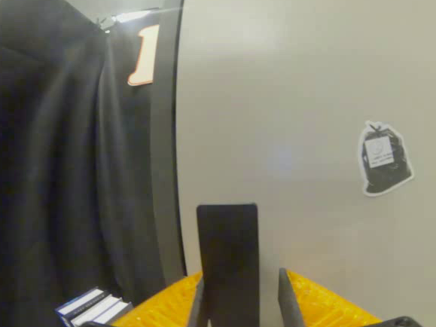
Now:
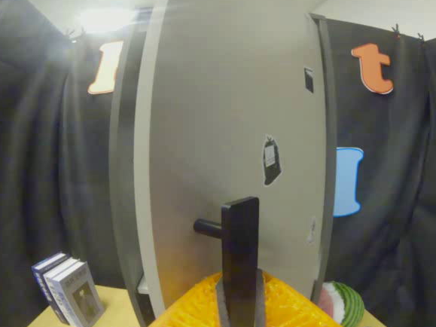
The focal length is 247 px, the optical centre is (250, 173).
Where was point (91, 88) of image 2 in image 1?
[131, 79]
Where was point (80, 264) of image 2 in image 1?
[123, 306]
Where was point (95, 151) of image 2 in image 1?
[140, 155]
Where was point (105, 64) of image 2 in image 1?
[146, 51]
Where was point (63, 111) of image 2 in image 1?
[99, 106]
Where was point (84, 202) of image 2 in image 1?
[129, 217]
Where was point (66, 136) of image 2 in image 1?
[103, 138]
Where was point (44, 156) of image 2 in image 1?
[76, 162]
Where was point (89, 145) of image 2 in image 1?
[132, 146]
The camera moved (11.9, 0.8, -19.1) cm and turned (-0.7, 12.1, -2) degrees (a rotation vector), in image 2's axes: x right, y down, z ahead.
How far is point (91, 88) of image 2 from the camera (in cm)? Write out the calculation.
Match in image 1: (131, 79)
Lens distortion: too large to triangulate
Estimated depth ≈ 79.7 cm
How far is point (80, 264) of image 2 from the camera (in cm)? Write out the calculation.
Match in image 1: (123, 306)
Lens distortion: too large to triangulate
Estimated depth ≈ 53.8 cm
